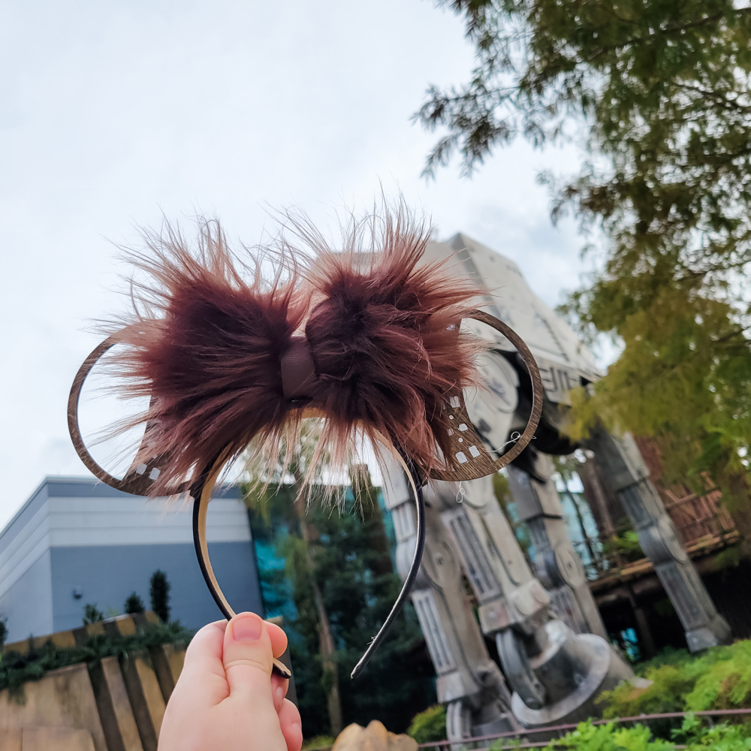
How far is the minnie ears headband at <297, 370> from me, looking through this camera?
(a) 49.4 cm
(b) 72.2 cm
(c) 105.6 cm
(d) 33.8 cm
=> (a) 49.4 cm
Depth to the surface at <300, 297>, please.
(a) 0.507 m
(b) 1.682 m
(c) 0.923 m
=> (a) 0.507 m
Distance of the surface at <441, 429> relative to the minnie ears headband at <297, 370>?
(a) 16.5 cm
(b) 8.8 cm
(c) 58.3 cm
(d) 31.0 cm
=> (b) 8.8 cm
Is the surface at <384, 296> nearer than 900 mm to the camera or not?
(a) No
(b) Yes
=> (b) Yes
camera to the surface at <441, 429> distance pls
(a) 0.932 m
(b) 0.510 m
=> (b) 0.510 m
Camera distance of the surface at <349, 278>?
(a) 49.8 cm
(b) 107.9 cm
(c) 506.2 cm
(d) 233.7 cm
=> (a) 49.8 cm
